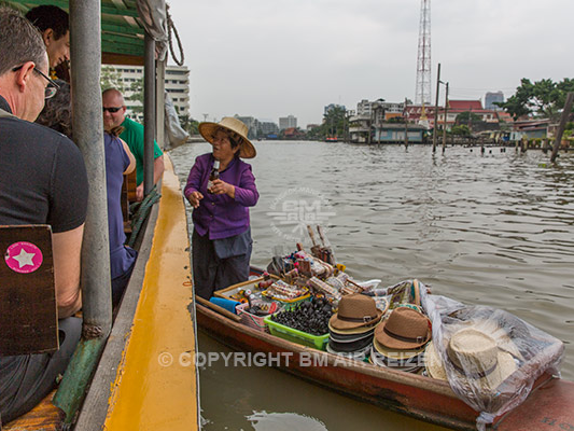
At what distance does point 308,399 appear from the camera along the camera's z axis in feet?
12.5

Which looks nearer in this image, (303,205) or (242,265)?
(242,265)

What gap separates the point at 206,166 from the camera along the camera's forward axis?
15.5 feet

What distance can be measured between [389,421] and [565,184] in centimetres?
1728

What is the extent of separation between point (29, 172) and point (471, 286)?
6.24m

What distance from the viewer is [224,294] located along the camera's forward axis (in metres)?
4.70

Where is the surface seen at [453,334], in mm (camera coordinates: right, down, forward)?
(1147, 818, 3271)

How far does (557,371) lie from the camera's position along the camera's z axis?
10.8 ft

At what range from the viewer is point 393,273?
7366 mm

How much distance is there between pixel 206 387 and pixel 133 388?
8.19 ft

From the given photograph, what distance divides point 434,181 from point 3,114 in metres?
20.1

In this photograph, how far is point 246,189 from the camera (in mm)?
4583

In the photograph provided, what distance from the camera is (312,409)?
3.74 meters

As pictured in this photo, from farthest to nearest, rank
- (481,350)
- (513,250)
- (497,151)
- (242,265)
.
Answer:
(497,151) → (513,250) → (242,265) → (481,350)

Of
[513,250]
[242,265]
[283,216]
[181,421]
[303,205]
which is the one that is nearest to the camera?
[181,421]

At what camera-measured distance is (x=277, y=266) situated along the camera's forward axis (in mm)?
5196

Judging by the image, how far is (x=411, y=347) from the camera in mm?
3326

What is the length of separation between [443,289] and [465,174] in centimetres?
1845

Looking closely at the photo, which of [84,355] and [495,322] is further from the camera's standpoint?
[495,322]

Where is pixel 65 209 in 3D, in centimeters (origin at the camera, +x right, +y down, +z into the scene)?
(-72, -2, 157)

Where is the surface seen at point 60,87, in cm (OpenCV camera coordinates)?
(-115, -65, 248)

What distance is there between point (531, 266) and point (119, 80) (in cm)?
4530

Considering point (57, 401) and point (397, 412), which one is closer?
point (57, 401)
